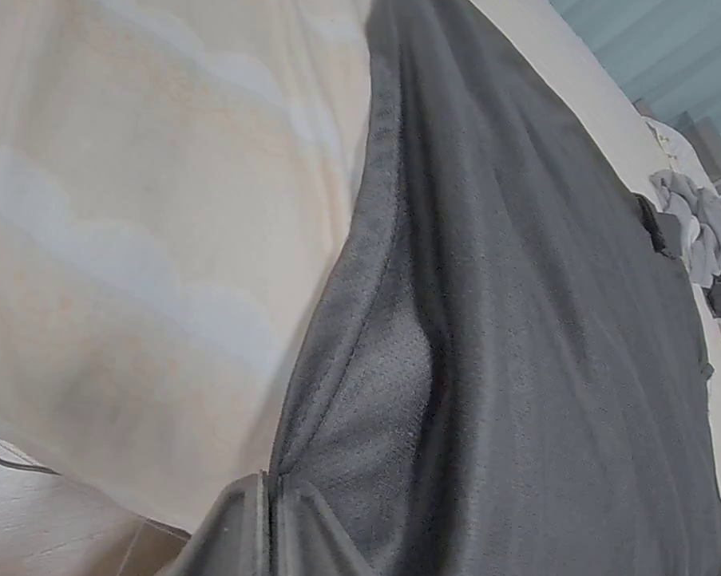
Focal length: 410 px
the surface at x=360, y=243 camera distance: 13.3 cm
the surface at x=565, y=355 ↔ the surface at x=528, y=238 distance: 6.2 cm
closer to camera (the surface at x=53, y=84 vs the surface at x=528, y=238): The surface at x=53, y=84
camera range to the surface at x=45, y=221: 7.5 cm
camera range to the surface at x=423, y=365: 14.2 cm
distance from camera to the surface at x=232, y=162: 11.2 cm
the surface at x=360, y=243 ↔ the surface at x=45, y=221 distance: 9.1 cm
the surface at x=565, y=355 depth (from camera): 20.7 cm
